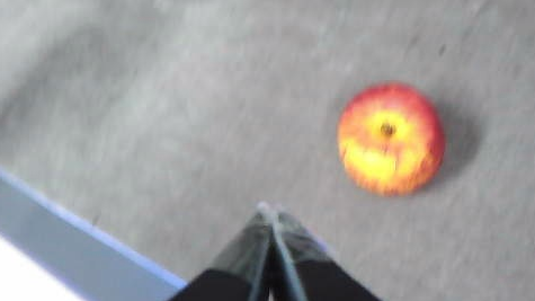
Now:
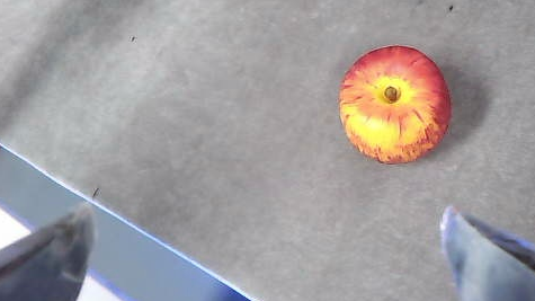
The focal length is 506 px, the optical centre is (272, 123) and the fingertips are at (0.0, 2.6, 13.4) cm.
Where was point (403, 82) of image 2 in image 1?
[399, 119]
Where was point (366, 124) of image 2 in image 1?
[363, 158]
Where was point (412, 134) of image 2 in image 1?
[408, 168]
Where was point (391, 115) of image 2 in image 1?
[387, 150]
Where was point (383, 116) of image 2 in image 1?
[380, 150]
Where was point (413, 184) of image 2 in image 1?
[410, 215]
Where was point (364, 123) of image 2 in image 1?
[361, 156]
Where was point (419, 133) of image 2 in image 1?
[414, 167]
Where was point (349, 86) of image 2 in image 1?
[347, 121]
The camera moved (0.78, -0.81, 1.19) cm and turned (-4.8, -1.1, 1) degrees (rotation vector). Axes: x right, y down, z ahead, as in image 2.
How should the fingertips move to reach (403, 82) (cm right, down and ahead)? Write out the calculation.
Same point in image 1: (399, 119)
Lens distortion: small
Without the rotation = (399, 119) rotated by (4.8, 1.1, -1) degrees = (410, 74)
Disparity in y = 74 - 82 = -8 px, too small to triangulate
Depth by eye ≈ 30.4 cm
Right of the camera = (x - centre x) · depth / focal length = (403 - 272) · 30.4 / 506 = 7.9 cm
Down from the camera = (y - centre y) · depth / focal length = (82 - 123) · 30.4 / 506 = -2.5 cm
From the fingertips = (right, down, depth) - fingertips = (7.9, -2.5, 30.4) - (0.0, 2.6, 13.4) = (7.9, -5.1, 17.0) cm
Is that point where the fingertips would close? no
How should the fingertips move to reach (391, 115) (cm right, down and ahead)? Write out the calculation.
Same point in image 1: (387, 150)
Lens distortion: small
Without the rotation = (387, 150) rotated by (4.8, 1.1, -1) degrees = (397, 106)
Disparity in y = 106 - 115 = -9 px, too small to triangulate
Depth by eye ≈ 30.0 cm
Right of the camera = (x - centre x) · depth / focal length = (391 - 272) · 30.0 / 506 = 7.1 cm
Down from the camera = (y - centre y) · depth / focal length = (115 - 123) · 30.0 / 506 = -0.5 cm
From the fingertips = (right, down, depth) - fingertips = (7.1, -0.5, 30.0) - (0.0, 2.6, 13.4) = (7.1, -3.1, 16.6) cm
Is that point where the fingertips would close? no
